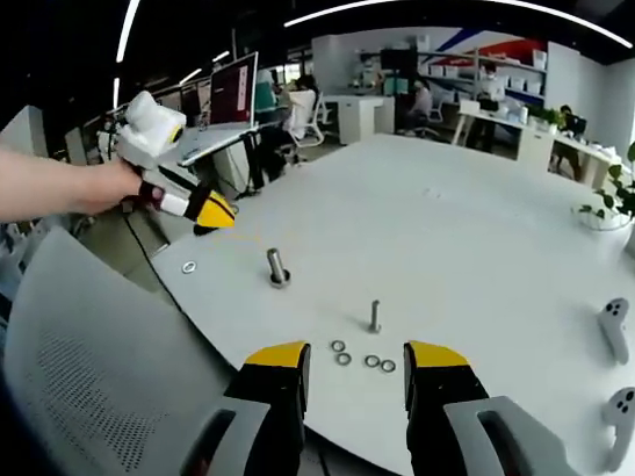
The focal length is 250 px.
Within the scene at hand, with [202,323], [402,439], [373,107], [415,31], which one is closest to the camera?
[402,439]

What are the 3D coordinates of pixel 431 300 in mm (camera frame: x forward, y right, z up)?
(322, 163, -92)

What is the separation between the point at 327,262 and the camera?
0.422 meters

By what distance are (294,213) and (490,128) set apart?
12.974 ft

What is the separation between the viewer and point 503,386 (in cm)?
18.9

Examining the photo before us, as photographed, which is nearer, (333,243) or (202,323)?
(202,323)

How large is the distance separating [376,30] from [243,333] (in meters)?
6.526

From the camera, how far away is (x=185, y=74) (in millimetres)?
4217

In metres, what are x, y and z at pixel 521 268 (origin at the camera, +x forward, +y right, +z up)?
(0.327, 0.364, -0.058)

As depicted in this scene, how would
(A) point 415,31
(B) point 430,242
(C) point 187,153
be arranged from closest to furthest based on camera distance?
1. (B) point 430,242
2. (C) point 187,153
3. (A) point 415,31

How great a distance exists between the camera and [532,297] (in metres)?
0.274

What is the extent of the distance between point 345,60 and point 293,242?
6.201 metres

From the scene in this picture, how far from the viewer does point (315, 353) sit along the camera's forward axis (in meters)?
0.285

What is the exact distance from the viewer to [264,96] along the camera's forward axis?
76.68 inches

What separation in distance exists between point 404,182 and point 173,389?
70.2cm

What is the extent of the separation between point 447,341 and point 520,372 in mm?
115

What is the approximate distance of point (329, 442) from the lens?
0.634 feet

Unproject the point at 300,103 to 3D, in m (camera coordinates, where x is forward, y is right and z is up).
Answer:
(2.437, -0.228, 1.480)

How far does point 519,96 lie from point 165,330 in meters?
5.568

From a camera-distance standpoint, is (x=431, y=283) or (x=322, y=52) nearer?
(x=431, y=283)

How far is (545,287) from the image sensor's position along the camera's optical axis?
0.281 metres

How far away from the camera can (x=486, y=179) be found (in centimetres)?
63.4

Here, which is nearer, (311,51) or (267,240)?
(267,240)
